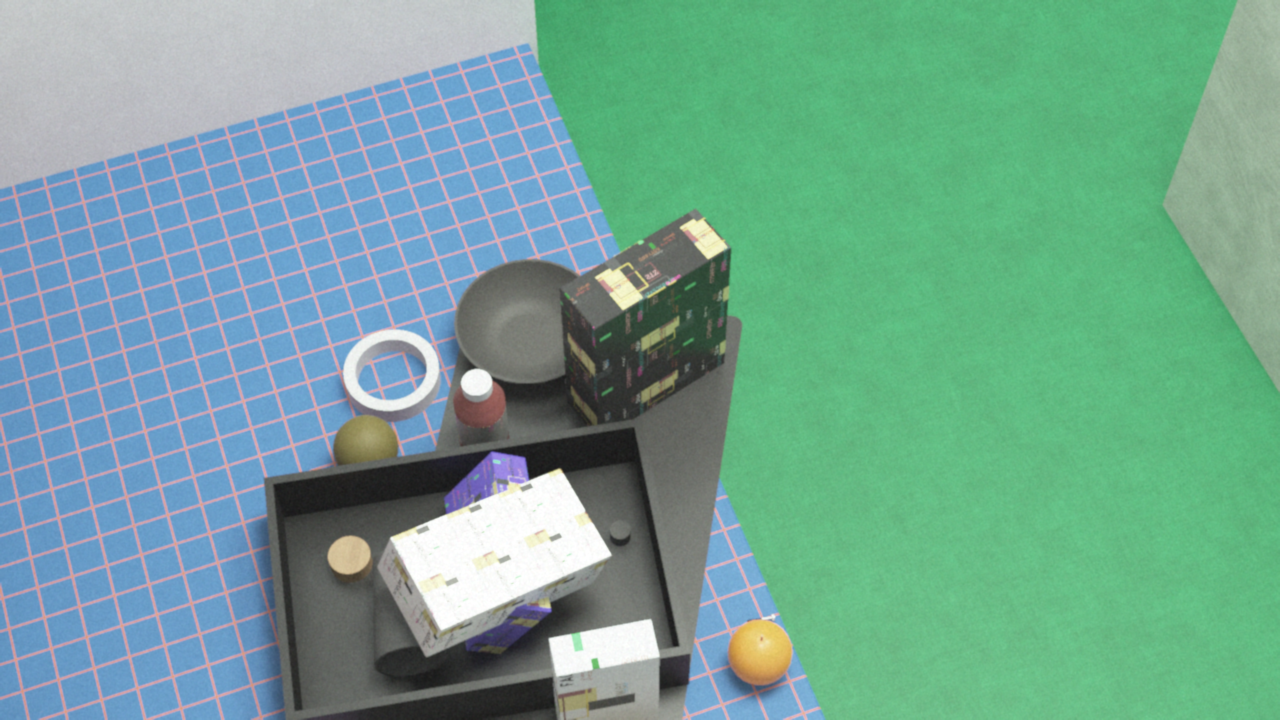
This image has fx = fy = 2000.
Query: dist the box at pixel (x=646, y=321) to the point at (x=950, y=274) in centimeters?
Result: About 143 cm
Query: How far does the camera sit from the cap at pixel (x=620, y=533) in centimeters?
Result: About 201 cm
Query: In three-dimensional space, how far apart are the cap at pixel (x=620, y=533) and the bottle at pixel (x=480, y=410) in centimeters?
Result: About 19 cm
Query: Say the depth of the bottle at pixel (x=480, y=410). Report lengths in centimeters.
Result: About 200 cm
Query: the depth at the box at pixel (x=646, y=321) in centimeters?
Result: About 196 cm
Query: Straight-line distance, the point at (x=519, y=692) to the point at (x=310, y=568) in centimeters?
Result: About 27 cm
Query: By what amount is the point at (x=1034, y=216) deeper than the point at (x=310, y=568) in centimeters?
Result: About 135 cm
